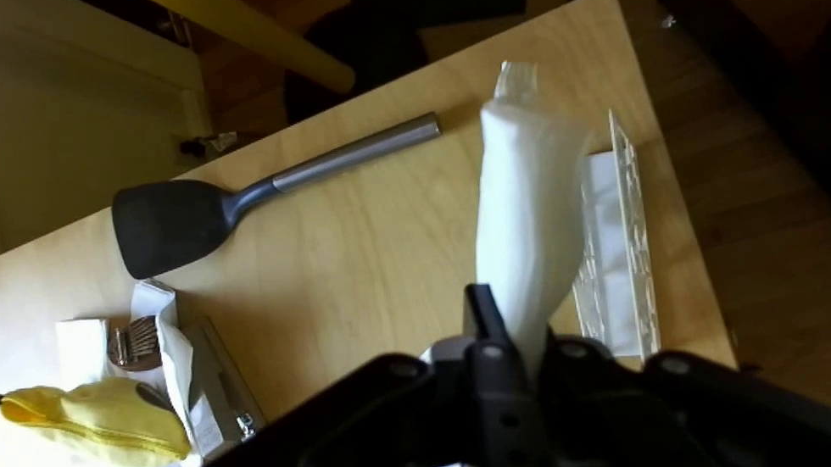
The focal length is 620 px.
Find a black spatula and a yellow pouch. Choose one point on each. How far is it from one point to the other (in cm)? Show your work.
Black spatula: pixel (175, 216), depth ~ 59.7 cm
Yellow pouch: pixel (111, 419), depth ~ 60.3 cm
Difference across the image ~ 20.7 cm
Depth difference = 60.3 - 59.7 = 0.6 cm
Total distance = sqrt(difference across the image**2 + depth difference**2) = sqrt(20.7**2 + 0.6**2) = 20.7 cm
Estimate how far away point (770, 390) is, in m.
0.113
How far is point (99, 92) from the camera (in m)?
1.316
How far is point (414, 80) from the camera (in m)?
0.542
